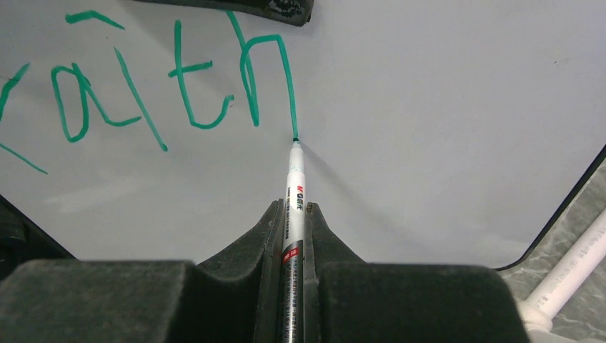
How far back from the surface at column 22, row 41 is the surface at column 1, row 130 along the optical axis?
3.1 cm.
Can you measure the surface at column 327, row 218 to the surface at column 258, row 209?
5.4 cm.
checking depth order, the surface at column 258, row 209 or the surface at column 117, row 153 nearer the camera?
The surface at column 117, row 153.
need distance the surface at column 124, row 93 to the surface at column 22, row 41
4.5 cm.
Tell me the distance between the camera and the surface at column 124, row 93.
16.2 cm.
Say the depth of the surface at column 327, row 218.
24.3 cm.
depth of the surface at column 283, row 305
10.1 cm.
